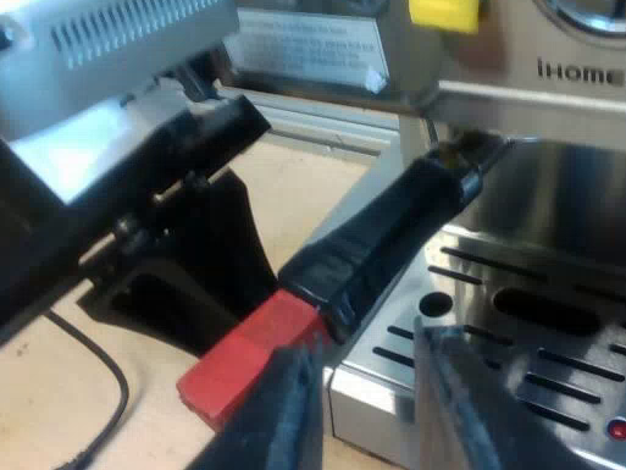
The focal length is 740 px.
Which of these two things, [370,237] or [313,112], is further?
[313,112]

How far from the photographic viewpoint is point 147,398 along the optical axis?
1.626ft

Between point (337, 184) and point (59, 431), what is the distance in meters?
0.276

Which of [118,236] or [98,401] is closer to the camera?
[118,236]

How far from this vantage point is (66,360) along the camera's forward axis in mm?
541

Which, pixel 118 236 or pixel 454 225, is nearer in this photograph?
pixel 118 236

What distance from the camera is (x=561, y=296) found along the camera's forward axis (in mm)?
388

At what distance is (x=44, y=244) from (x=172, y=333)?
58 millimetres

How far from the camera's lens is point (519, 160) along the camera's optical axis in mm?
381

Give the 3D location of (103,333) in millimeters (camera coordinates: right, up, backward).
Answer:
(-152, -72, -554)

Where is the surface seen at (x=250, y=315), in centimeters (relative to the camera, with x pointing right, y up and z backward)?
(-2.0, -2.6, -23.9)

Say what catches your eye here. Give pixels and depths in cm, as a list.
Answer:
- stainless-steel espresso machine [609, 81]: 17.5 cm

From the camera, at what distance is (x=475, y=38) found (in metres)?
0.191

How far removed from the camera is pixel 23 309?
0.734 feet

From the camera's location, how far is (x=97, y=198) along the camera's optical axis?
0.780ft

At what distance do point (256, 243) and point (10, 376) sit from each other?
1.151 feet

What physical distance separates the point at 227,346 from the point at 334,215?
27.2cm

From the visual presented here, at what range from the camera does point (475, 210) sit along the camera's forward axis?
16.70 inches
